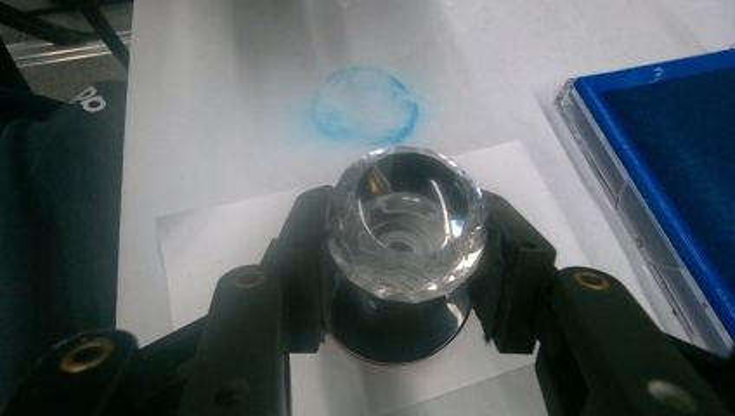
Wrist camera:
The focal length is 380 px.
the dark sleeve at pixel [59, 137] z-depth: 20.3 centimeters
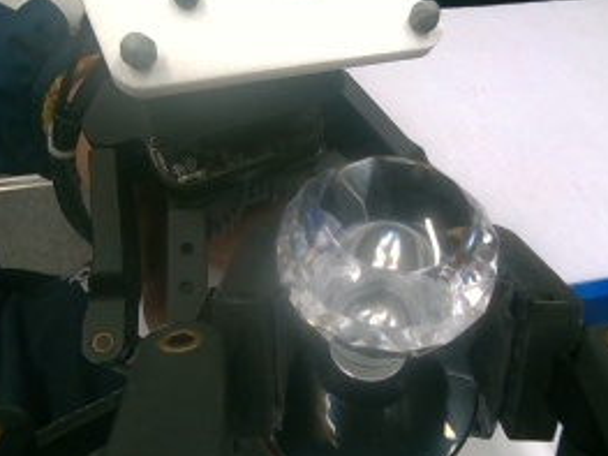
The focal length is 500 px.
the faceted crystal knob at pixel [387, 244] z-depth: 7.7 centimeters
